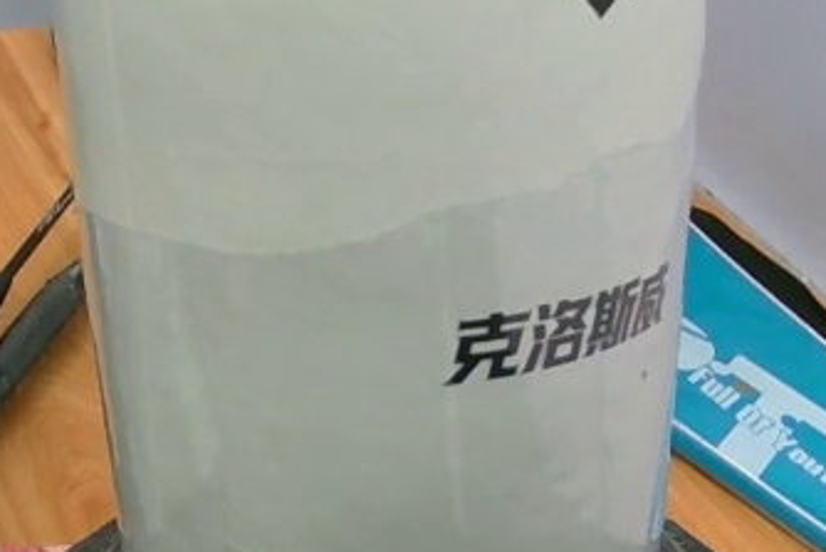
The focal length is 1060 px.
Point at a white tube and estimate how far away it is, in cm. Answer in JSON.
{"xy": [382, 13], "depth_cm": 7.4}
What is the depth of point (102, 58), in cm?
8.1
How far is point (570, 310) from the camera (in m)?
0.087
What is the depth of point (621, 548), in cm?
10.3
